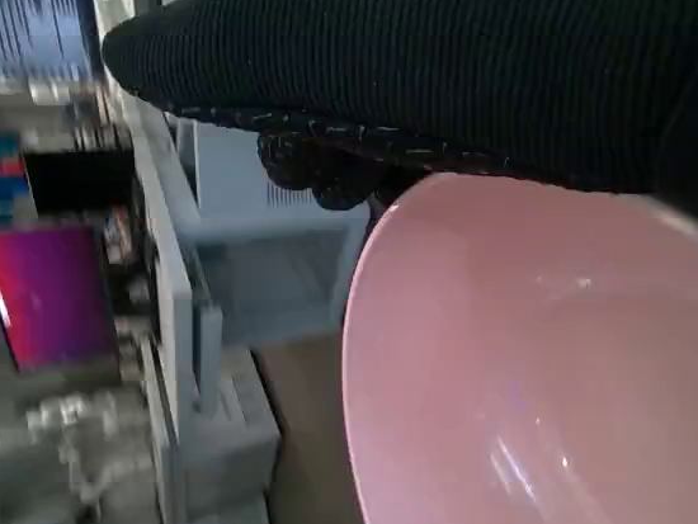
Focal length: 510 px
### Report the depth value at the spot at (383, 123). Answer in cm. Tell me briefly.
The distance between the lens and the spot at (383, 123) is 6.1 cm.

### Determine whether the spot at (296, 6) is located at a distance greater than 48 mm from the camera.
yes

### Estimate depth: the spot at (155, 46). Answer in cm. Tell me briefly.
The spot at (155, 46) lies at roughly 7.2 cm from the camera.

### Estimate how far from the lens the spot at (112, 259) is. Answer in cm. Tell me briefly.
The depth of the spot at (112, 259) is 107.2 cm.

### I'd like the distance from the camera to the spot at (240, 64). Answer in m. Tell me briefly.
The estimated depth of the spot at (240, 64) from the camera is 0.066 m.

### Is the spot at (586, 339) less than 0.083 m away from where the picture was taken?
no

